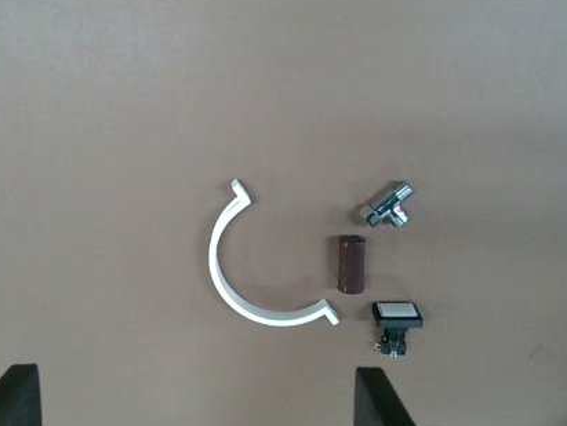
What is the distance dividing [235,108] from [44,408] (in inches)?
17.54

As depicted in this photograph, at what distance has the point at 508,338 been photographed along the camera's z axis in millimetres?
663

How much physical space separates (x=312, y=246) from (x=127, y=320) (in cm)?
23.7

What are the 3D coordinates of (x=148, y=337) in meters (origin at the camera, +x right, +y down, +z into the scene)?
(-0.163, 0.149, 0.636)

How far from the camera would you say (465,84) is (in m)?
0.580

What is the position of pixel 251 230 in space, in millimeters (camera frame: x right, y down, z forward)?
(-37, 20, 609)

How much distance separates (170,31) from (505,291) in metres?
0.478

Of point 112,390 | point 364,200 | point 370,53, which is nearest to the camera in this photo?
point 370,53

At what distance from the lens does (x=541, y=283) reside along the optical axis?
0.647 meters

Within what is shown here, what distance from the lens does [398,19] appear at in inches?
21.96

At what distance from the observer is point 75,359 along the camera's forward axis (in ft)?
2.093

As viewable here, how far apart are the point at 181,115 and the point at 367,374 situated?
463 millimetres

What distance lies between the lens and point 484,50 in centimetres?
57.2

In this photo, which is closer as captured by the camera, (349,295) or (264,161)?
(264,161)

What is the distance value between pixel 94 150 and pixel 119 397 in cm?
31.0

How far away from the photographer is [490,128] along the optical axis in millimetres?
594

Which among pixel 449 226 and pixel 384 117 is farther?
pixel 449 226

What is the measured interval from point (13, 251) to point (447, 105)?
515 millimetres

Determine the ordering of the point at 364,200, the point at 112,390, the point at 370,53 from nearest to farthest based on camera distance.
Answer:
the point at 370,53 → the point at 364,200 → the point at 112,390

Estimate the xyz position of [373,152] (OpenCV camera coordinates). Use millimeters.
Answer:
(96, -67, 593)

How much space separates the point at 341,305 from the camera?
639 mm

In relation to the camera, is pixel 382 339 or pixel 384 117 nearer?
pixel 384 117

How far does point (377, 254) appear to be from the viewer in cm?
62.5
